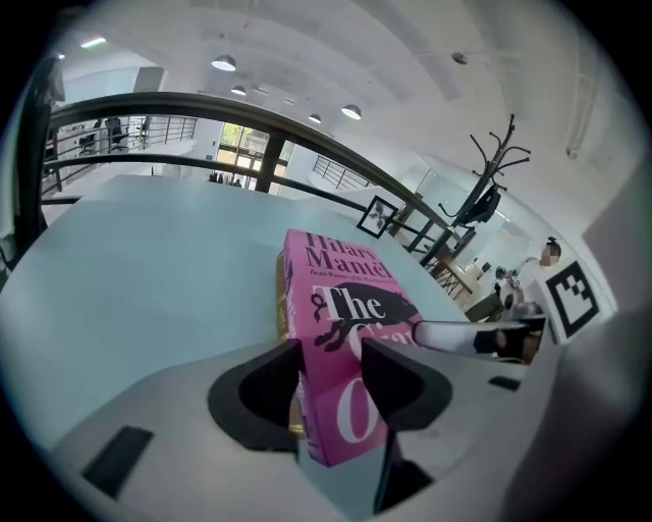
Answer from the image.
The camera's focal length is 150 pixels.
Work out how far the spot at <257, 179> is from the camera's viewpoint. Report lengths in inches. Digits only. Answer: 22
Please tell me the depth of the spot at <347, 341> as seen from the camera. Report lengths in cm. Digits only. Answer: 11
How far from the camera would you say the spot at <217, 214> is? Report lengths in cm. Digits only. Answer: 29
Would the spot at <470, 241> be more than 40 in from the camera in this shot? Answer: yep
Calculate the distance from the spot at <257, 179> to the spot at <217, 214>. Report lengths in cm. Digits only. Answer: 35
